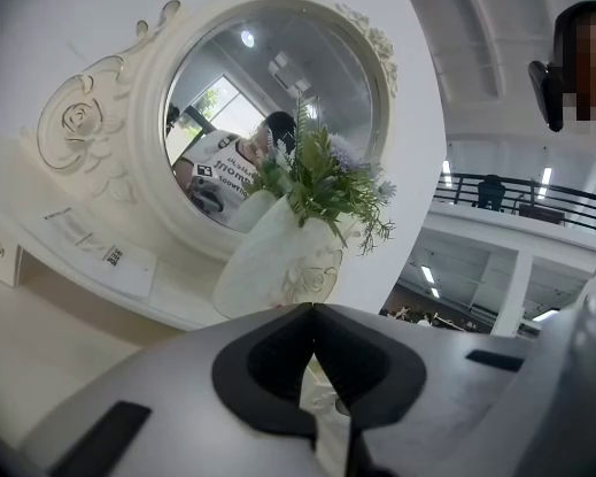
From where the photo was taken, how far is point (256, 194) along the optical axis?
1.099 feet

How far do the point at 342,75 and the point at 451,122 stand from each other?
16.355 feet

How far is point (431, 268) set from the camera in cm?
379.0

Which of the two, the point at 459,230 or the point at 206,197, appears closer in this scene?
the point at 206,197

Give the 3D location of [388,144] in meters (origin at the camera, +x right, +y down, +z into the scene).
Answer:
(0.250, -0.258, 0.397)

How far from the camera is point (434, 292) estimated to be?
463.5 centimetres

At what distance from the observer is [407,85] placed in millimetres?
414

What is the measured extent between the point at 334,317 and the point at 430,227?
310.7 centimetres

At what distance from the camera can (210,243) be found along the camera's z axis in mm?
256

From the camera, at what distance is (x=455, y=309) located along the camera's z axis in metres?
4.39

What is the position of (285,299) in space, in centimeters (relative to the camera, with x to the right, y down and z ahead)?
(-2.9, 13.5, 37.7)

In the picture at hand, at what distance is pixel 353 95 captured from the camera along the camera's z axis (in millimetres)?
349

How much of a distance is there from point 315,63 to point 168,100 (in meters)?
0.31

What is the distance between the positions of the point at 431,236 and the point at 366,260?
3.07 metres

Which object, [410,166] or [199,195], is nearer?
[199,195]

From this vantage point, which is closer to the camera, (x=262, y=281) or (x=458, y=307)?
(x=262, y=281)

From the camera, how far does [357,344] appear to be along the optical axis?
68 millimetres

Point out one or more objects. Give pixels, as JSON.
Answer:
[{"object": "round mirror", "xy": [272, 110]}]
